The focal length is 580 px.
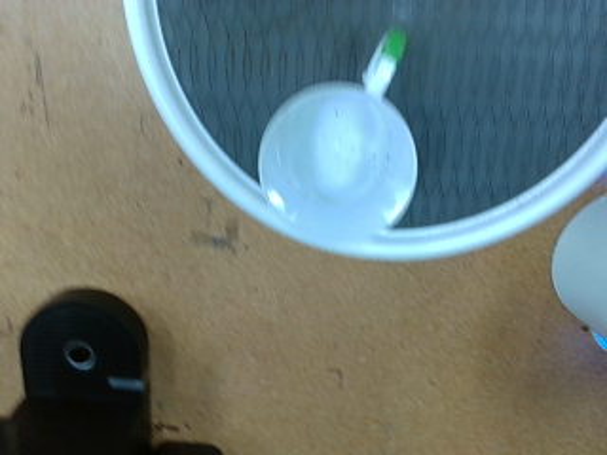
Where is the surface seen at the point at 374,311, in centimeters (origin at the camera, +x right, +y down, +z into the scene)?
(6.1, 8.5, 57.8)

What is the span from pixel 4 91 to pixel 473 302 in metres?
0.474

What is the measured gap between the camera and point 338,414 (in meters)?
0.619

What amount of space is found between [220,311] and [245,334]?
1.38 inches

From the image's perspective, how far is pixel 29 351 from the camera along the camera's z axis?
567 millimetres

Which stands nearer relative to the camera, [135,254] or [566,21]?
[566,21]

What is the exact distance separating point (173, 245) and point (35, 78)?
0.189m

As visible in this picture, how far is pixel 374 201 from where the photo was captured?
1.014ft

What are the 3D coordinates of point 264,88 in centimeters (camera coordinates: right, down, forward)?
(-2.8, -8.0, 33.6)

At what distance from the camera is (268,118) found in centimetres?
34.0

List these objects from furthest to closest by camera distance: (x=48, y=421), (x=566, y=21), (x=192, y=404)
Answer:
(x=192, y=404) → (x=48, y=421) → (x=566, y=21)

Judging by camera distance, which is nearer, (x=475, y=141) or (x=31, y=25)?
(x=475, y=141)

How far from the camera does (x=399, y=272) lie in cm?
56.3

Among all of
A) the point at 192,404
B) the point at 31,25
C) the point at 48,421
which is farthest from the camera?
the point at 192,404

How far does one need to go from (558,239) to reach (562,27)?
0.275m

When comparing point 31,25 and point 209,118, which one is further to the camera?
point 31,25

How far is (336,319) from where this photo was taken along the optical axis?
58.2 cm

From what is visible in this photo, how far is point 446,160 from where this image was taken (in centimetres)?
34.5

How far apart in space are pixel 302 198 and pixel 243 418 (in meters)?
0.382

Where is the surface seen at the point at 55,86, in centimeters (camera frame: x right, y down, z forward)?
(-22.5, -12.3, 51.1)

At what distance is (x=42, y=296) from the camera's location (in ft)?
1.905

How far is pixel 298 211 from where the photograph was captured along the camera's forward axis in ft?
0.963

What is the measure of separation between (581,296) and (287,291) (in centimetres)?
27.0
